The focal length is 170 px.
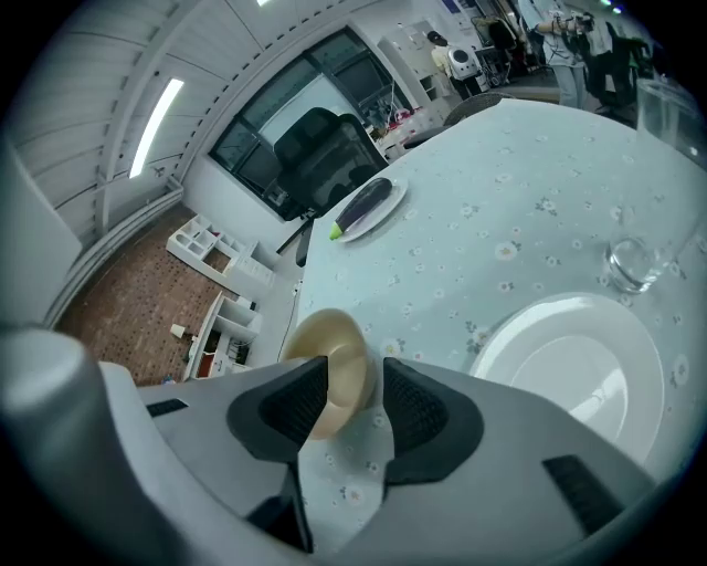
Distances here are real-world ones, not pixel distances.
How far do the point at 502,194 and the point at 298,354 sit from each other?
300 millimetres

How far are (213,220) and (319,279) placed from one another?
3988 millimetres

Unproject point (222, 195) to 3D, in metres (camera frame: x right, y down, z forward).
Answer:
(-2.595, -1.599, 2.559)

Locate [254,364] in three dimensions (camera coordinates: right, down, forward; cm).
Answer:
(-130.1, 111.3, 181.9)

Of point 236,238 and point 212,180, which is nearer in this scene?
point 212,180

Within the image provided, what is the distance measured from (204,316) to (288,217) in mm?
2226

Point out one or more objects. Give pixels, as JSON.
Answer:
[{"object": "bowl", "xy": [330, 359]}, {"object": "glass", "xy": [634, 262]}, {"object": "white plate", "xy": [573, 364]}]

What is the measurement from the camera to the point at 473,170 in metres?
0.206

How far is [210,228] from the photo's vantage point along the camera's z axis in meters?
2.633

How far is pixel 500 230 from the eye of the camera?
14.0 cm

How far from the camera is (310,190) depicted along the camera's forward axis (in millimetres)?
770

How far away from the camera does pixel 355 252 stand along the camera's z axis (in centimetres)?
28.2

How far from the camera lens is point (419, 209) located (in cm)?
23.8

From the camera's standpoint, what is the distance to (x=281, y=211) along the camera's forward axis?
3222mm

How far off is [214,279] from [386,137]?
3770mm

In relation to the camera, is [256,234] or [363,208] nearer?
[363,208]

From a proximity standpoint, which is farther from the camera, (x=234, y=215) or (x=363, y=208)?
(x=234, y=215)

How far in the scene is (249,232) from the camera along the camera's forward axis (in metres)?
3.116
